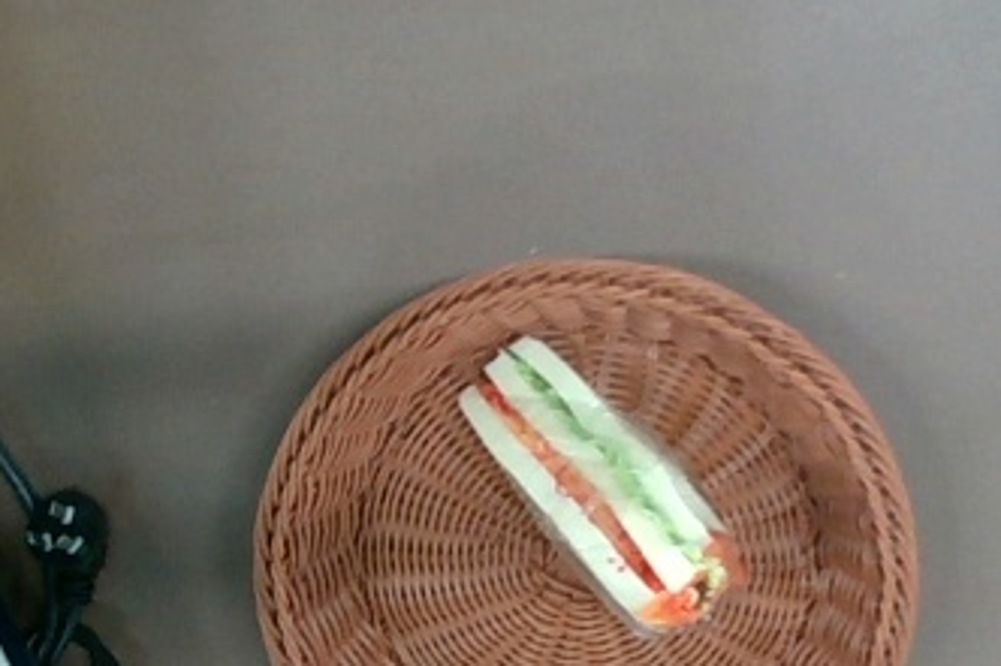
Prompt: Tell me: the sandwich or the round reddish-brown basket, which is nearer the camera? Answer in a sentence.
Response: The sandwich is nearer the lens.

Prompt: Whats the length of the sandwich
A rough figure will do. Tell me briefly.
Response: Approximately 143 millimetres.

Prompt: Ignore everything else; how wide is the sandwich? A rough figure will do. Tell me briefly.
Response: About 54 millimetres, judging by the image.

